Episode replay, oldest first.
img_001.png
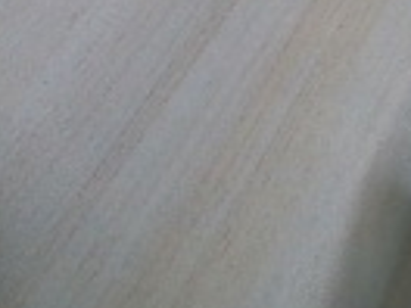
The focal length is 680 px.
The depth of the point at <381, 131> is 12cm.
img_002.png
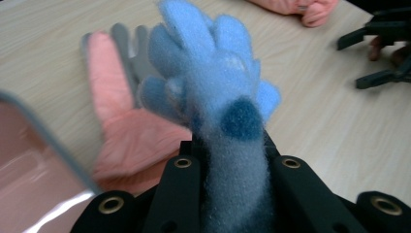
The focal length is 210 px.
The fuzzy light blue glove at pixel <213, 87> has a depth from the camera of 8cm.
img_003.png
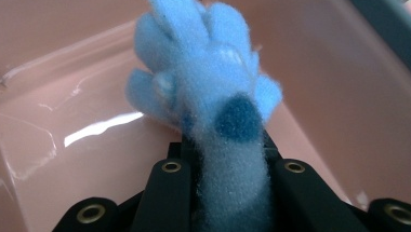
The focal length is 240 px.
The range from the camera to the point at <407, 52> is 9cm.
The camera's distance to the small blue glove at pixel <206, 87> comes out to 8cm.
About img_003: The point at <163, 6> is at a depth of 9cm.
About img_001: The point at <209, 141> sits 11cm from the camera.
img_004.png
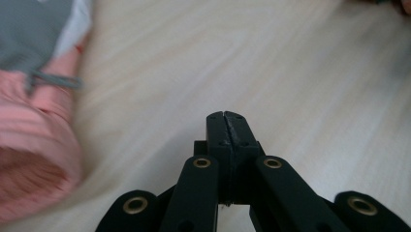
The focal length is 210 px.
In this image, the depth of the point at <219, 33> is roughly 18cm.
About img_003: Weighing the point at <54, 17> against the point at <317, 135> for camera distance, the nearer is the point at <54, 17>.
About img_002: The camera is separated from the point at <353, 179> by 25cm.
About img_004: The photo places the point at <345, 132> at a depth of 15cm.
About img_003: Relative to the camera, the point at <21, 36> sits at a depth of 13cm.
